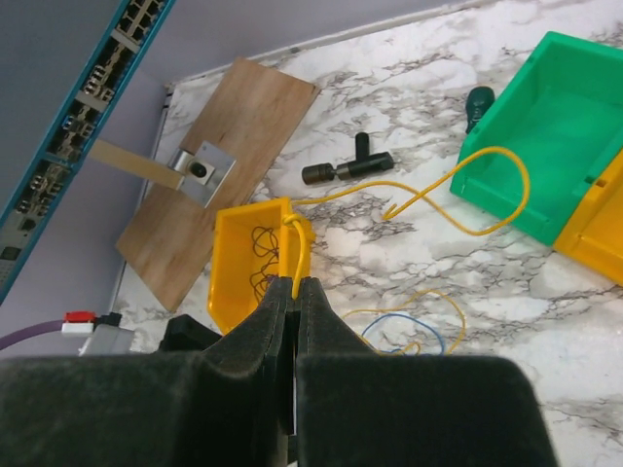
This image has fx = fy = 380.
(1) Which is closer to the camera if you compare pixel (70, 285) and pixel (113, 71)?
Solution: pixel (113, 71)
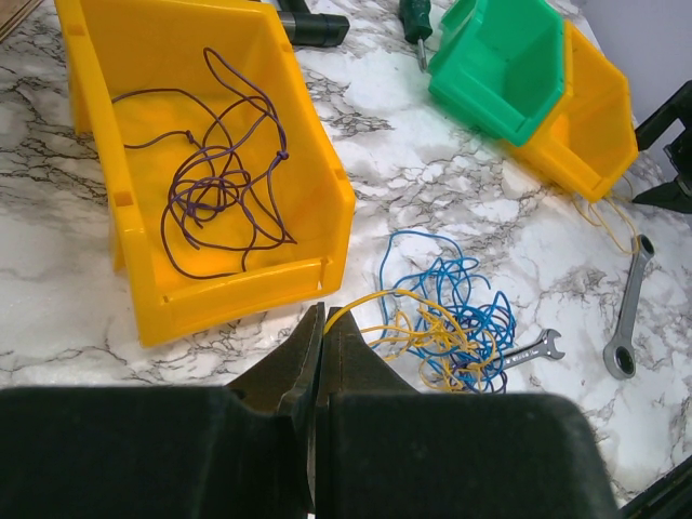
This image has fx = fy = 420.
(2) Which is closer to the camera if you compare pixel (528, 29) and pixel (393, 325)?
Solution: pixel (393, 325)
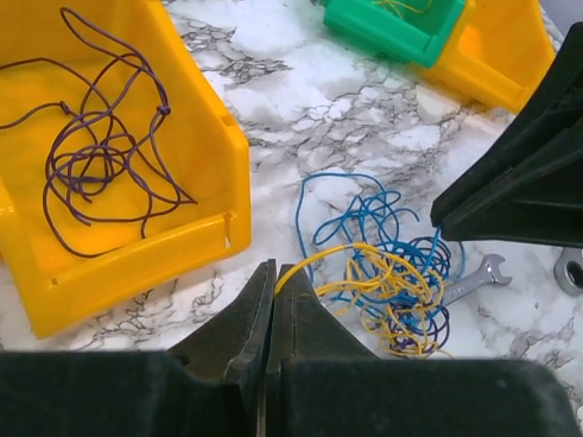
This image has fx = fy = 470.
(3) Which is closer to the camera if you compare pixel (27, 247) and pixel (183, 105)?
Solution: pixel (27, 247)
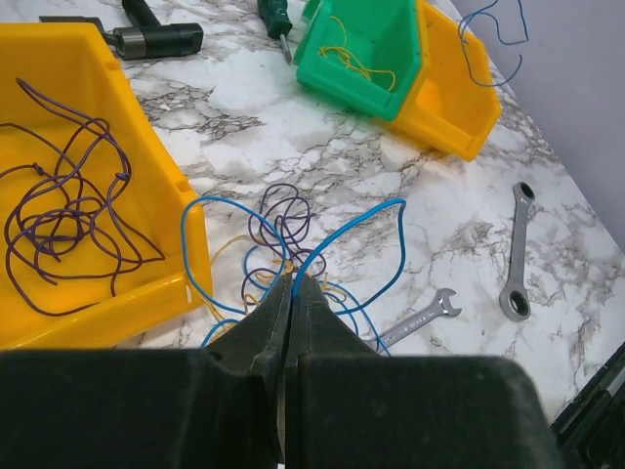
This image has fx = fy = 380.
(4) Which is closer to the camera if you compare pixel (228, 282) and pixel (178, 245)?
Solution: pixel (178, 245)
